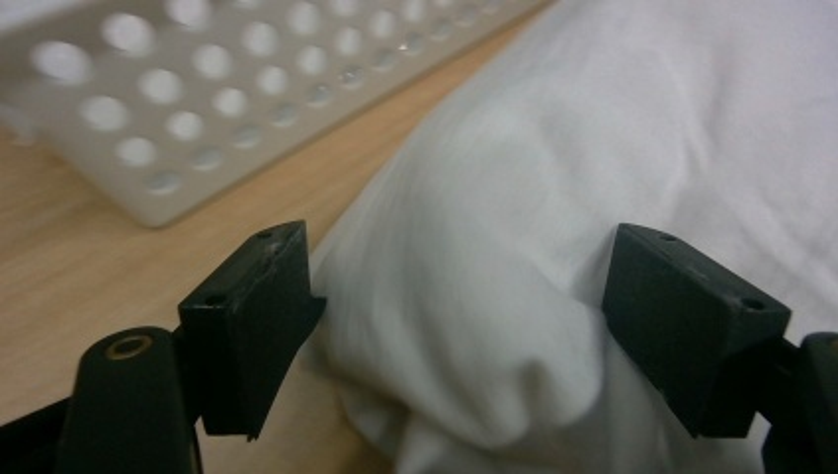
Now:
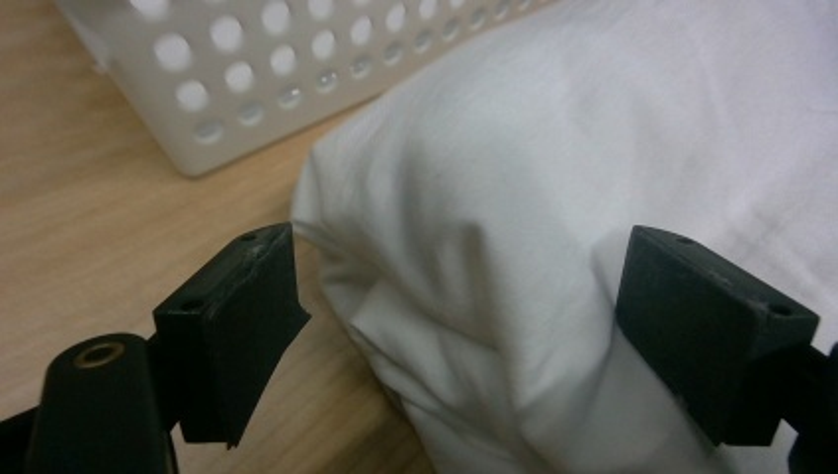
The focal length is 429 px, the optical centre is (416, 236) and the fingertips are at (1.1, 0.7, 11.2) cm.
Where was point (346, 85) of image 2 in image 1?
[306, 115]
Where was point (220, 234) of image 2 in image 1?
[186, 284]
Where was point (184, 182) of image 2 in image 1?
[148, 233]
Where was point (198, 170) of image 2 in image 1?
[160, 221]
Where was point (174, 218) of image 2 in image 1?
[140, 272]
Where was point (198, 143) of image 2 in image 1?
[154, 195]
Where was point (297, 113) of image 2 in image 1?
[257, 151]
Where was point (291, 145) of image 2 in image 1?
[256, 184]
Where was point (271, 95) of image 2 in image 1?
[225, 138]
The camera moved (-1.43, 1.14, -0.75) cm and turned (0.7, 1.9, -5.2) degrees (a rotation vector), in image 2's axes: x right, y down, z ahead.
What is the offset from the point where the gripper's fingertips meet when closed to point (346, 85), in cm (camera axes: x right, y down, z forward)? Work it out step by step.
Match in image 1: (306, 115)
Lens distortion: small
Without the rotation = (306, 115) rotated by (-0.7, -1.9, 5.2) degrees = (302, 109)
Disparity in x = 302 − 346 = -44 px
Pixels from centre = 302 − 416 = -114 px
Depth = (focal length × move right − pixels from centre × move ahead) / disparity = (429 × (-1.43) − (-114) × (-0.75)) / (-44) = (-613.47 − 85.5) / (-44) = -698.97 / (-44) = 15.9 cm
Right of the camera = (x − centre x) × depth / focal length = (346 − 416) × 15.9 / 429 = -2.6 cm
Down from the camera = (y − centre y) × depth / focal length = (85 − 236) × 15.9 / 429 = -5.6 cm
From the fingertips = (right, down, depth) − fingertips = (-2.6, -5.6, 15.9) − (1.1, 0.7, 11.2) = (-3.7, -6.3, 4.7) cm
Between the fingers? no
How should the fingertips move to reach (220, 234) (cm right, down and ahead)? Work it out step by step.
Match in image 1: (186, 284)
Lens distortion: small
Without the rotation = (186, 284) rotated by (-0.7, -1.9, 5.2) degrees = (163, 268)
Disparity in x = 163 − 220 = -57 px
Pixels from centre = 163 − 416 = -253 px
Depth = (focal length × move right − pixels from centre × move ahead) / disparity = (429 × (-1.43) − (-253) × (-0.75)) / (-57) = (-613.47 − 189.75) / (-57) = -803.22 / (-57) = 14.1 cm
Right of the camera = (x − centre x) × depth / focal length = (220 − 416) × 14.1 / 429 = -6.4 cm
Down from the camera = (y − centre y) × depth / focal length = (234 − 236) × 14.1 / 429 = -0.1 cm
From the fingertips = (right, down, depth) − fingertips = (-6.4, -0.1, 14.1) − (1.1, 0.7, 11.2) = (-7.5, -0.8, 2.9) cm
Between the fingers? no
